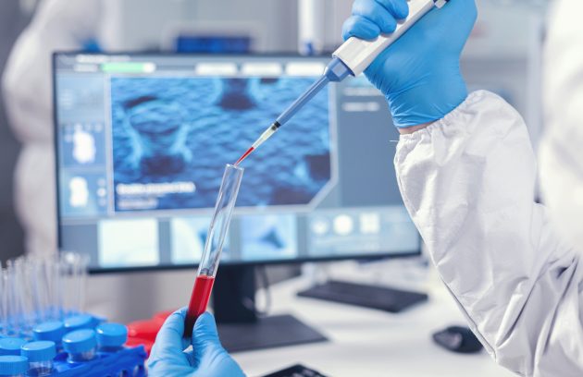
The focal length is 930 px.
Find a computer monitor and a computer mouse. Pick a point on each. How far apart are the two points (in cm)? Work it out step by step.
Computer monitor: at (187, 150), depth ≈ 131.4 cm
Computer mouse: at (458, 340), depth ≈ 127.3 cm
Difference in the image plane ≈ 46.0 cm
Depth difference = 131.4 - 127.3 = 4.1 cm
Distance = √(difference in the image plane² + depth difference²) = √(46.0² + 4.1²) = 46.2 cm
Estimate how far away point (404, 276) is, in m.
1.646
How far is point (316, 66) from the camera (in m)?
1.357
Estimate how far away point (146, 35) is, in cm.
184.9
